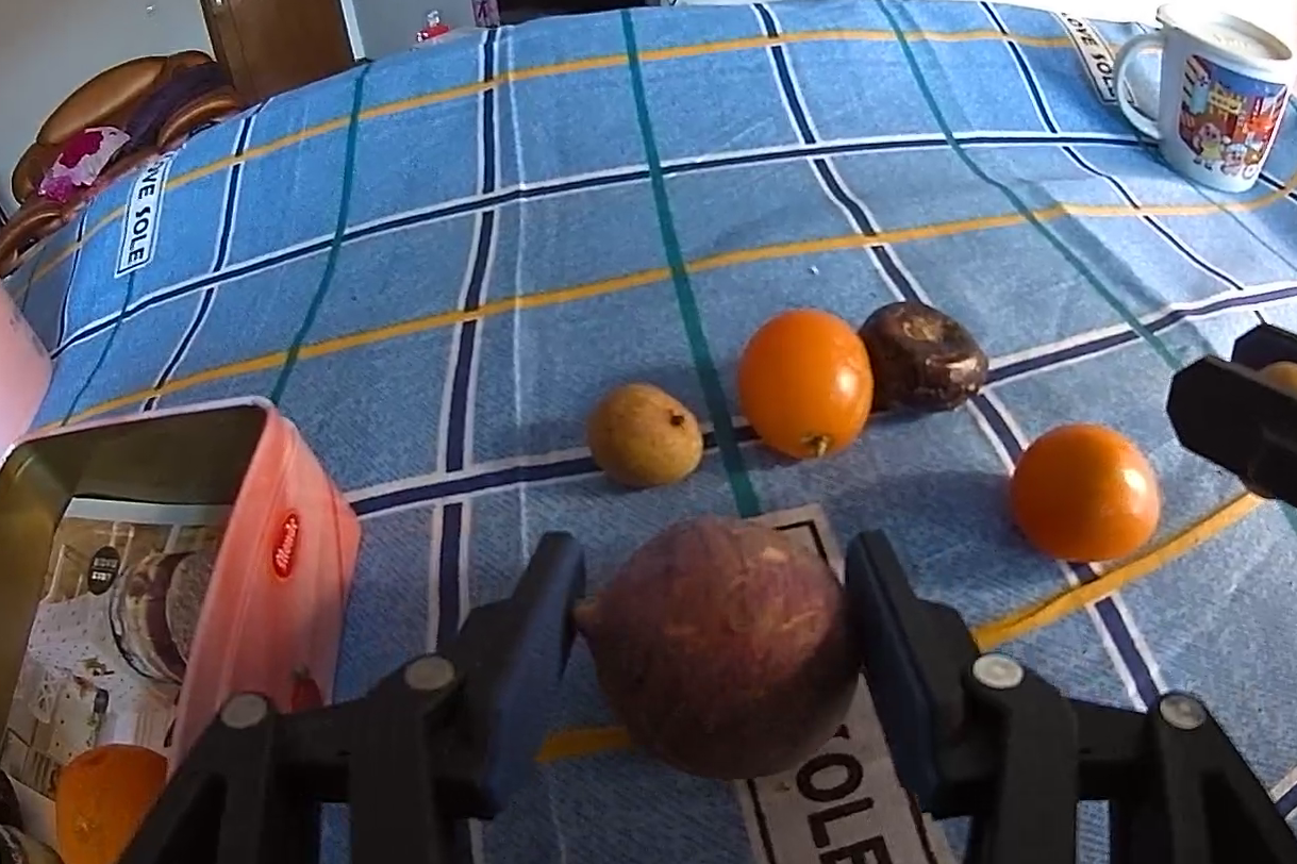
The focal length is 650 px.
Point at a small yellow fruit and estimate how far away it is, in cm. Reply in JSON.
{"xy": [644, 435], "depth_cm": 15.7}
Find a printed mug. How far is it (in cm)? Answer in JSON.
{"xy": [1216, 109], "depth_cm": 26.1}
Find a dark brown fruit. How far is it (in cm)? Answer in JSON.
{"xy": [924, 359], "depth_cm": 16.8}
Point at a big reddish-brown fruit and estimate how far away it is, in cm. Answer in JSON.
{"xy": [721, 646], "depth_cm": 8.9}
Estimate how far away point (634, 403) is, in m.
0.159
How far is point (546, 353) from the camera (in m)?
0.208
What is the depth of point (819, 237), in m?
0.247
